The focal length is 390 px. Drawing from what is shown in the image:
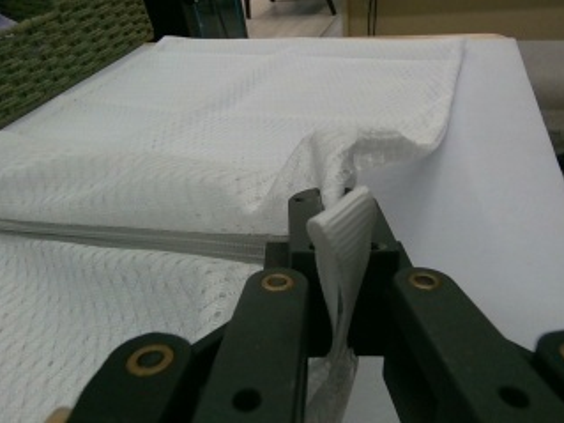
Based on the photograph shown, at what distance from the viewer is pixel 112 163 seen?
0.777 ft

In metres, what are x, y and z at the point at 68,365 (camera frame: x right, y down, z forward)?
(-0.091, 0.066, 0.170)

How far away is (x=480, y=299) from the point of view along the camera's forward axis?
16.5 centimetres

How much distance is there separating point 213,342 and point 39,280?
18.5cm

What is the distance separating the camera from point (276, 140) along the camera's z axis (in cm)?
29.1

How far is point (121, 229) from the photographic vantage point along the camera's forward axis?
21.9 centimetres

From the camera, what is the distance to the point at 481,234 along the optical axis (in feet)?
0.633

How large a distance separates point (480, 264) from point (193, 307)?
0.450ft

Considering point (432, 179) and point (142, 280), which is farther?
point (432, 179)

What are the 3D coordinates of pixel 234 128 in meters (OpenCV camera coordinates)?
(-0.038, -0.067, 0.314)

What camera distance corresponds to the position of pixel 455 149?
25.2 centimetres

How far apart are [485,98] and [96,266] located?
0.301 m

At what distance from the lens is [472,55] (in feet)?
1.197

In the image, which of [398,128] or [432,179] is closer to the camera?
[432,179]

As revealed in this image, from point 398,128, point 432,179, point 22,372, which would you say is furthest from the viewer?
point 398,128

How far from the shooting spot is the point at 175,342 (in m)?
0.061

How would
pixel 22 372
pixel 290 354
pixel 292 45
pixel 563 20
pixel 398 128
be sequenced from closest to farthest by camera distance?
pixel 290 354 → pixel 22 372 → pixel 398 128 → pixel 292 45 → pixel 563 20

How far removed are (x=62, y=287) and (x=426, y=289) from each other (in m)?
0.196

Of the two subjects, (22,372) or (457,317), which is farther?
(22,372)

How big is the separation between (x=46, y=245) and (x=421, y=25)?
143.9 cm

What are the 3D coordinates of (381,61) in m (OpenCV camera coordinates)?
(0.100, -0.152, 0.381)

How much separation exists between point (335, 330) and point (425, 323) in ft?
0.077

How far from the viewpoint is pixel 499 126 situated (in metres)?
0.266
